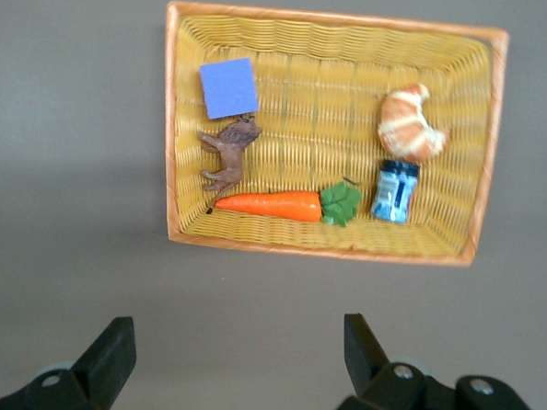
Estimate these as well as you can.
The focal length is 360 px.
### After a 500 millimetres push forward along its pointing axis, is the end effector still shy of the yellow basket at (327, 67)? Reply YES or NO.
NO.

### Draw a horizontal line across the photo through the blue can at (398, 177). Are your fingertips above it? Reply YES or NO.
NO.

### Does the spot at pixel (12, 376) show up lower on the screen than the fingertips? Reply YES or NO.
YES.

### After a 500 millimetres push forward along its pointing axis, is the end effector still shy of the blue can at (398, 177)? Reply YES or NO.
NO.

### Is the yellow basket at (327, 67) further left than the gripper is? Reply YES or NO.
NO.

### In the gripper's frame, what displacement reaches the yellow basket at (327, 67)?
Right by 97 millimetres, then up by 186 millimetres, then forward by 326 millimetres.

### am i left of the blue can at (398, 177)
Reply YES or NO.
YES.

